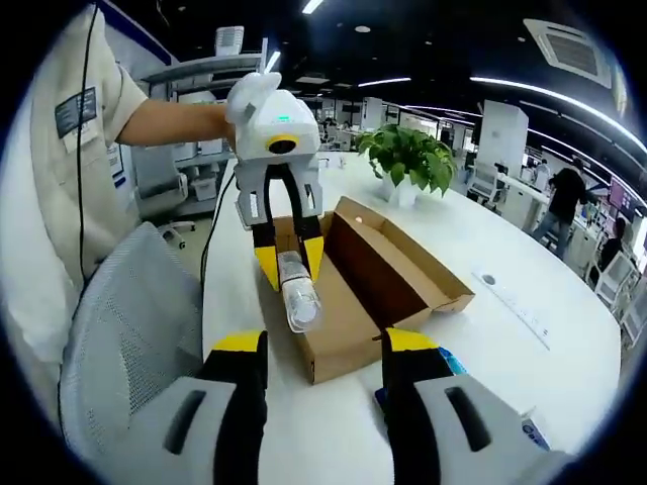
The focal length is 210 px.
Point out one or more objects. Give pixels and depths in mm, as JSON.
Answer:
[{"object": "open shoe box", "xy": [374, 273], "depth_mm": 333}]

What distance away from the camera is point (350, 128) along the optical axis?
19.011ft

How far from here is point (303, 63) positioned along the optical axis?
3964mm

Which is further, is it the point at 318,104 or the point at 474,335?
the point at 318,104

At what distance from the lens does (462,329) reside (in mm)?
287

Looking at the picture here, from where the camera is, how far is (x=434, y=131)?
5.21m

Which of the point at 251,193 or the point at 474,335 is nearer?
the point at 251,193

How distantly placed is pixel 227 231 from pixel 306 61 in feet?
17.85

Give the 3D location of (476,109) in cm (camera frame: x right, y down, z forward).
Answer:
(410.8, -348.7, 383.5)

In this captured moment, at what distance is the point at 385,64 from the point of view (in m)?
3.49

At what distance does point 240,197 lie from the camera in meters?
0.19

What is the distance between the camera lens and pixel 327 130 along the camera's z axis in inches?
231.91

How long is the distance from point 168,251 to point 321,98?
7098 millimetres

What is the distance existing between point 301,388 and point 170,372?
0.19 meters

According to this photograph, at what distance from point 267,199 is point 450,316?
0.35 m

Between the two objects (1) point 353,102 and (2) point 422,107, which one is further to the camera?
(1) point 353,102

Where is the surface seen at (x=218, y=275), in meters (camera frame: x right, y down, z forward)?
(-0.211, 0.073, 0.385)

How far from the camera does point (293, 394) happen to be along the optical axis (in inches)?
8.16
